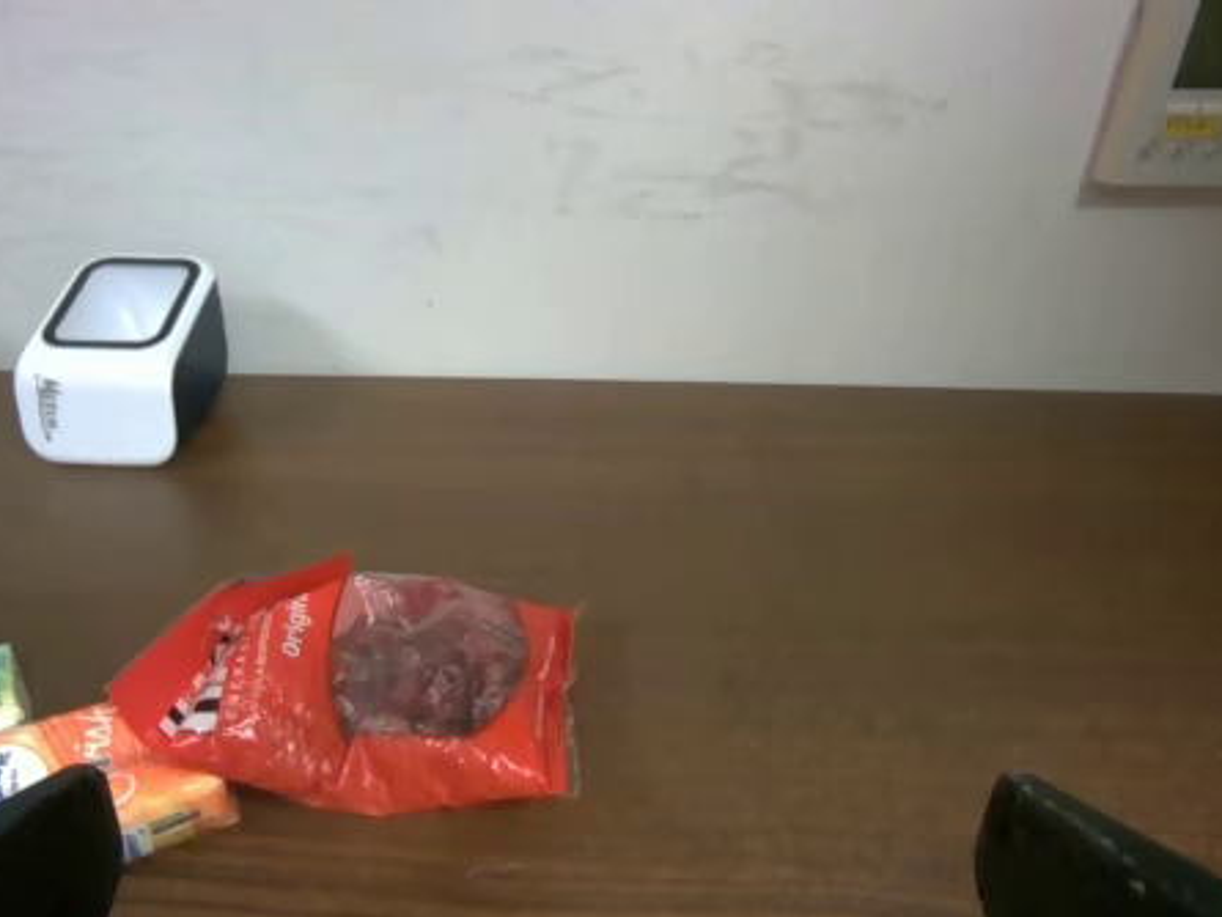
To fit around the red bag, the fingers should spread 85 mm.
The Euclidean distance from the red bag at (x=347, y=687) to the packet at (x=177, y=805) measures 64 mm.
The estimate for the length of the red bag is 143 mm.
The camera is separated from the packet at (x=177, y=805) by 279 mm.
In this image, the depth of the red bag is roughly 308 mm.
